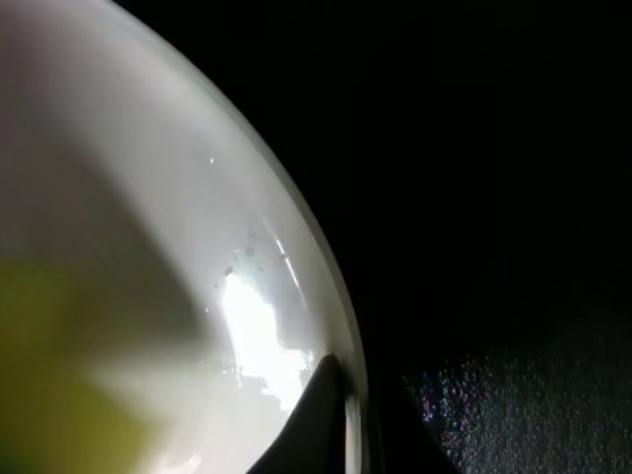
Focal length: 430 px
> Could you estimate how far the spot at (169, 103) is from the camera? [centimetres] Just the number.
9.2
> Need depth of the spot at (166, 220) from the camera. [centimetres] Just the number.
10.1
> depth from camera for the spot at (235, 452)
[centimetres] Just the number.
11.4
> What distance is there between the spot at (99, 240) and the spot at (245, 395)? [centimetres] Just the number.
5.2
> Need depth of the spot at (245, 395) from the camera. [centimetres] Just the number.
10.9
> the depth at the spot at (103, 77)? [centimetres] Just the number.
9.3
> Next, the distance between the spot at (103, 77) and the spot at (502, 365). [centimetres] Just the number.
10.7
> Depth reading at the spot at (502, 365)? [centimetres] Just the number.
9.3
